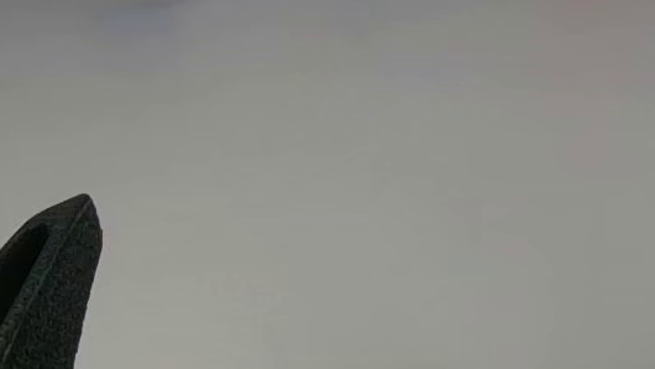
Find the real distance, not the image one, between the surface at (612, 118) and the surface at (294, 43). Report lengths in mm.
That's roughly 181 mm.
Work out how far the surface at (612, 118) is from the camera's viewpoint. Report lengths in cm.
Looks like 38.7 cm.
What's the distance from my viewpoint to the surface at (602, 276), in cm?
I'd say 30.2 cm.
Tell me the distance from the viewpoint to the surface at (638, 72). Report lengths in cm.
42.1 cm from the camera.
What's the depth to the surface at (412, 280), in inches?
Somewhere near 12.0 in.
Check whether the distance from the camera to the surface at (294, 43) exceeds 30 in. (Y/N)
N
